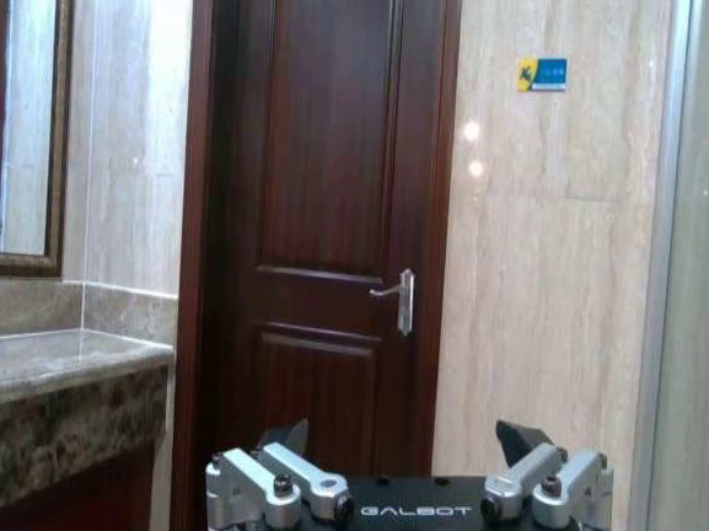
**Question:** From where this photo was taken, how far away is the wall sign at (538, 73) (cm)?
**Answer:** 104.5 cm

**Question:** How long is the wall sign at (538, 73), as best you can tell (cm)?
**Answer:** 12.1 cm

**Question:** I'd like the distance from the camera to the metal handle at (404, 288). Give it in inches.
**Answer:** 47.0 in

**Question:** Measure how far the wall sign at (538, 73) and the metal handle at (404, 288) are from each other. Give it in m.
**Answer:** 0.566 m

